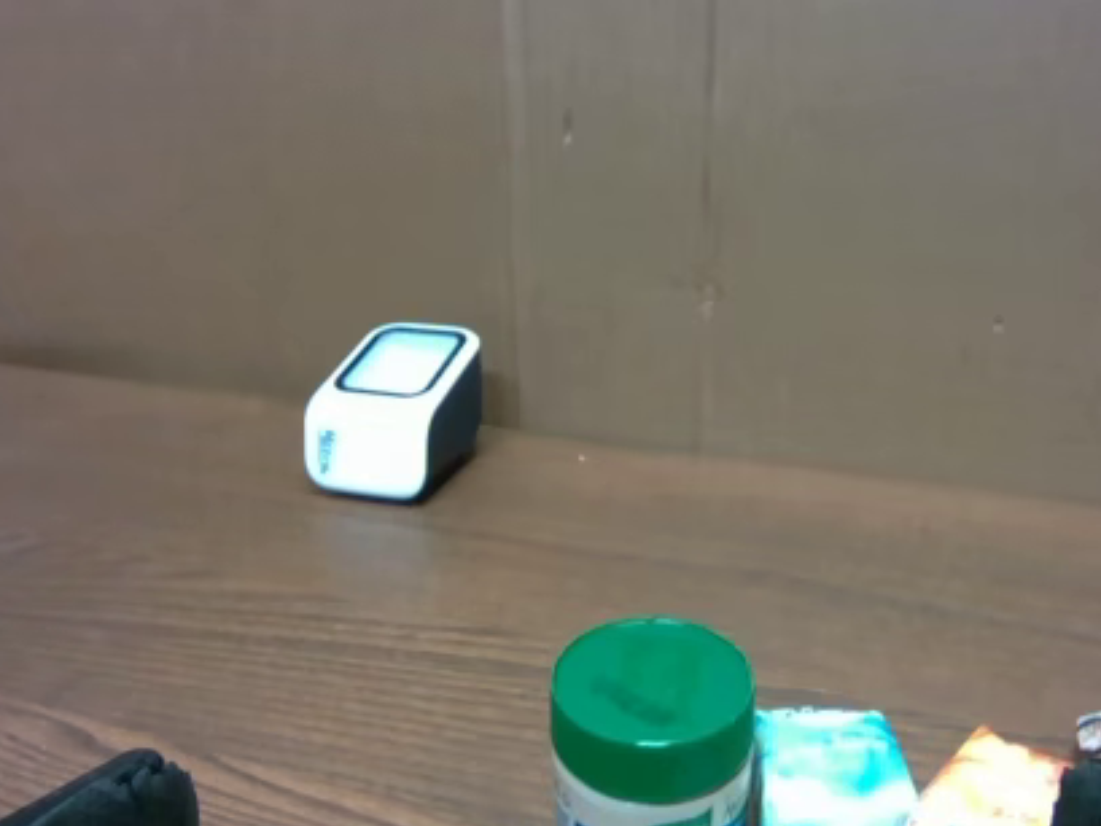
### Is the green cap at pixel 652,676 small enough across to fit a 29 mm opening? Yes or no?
no

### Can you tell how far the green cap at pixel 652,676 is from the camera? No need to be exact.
The green cap at pixel 652,676 has a depth from the camera of 28 cm.

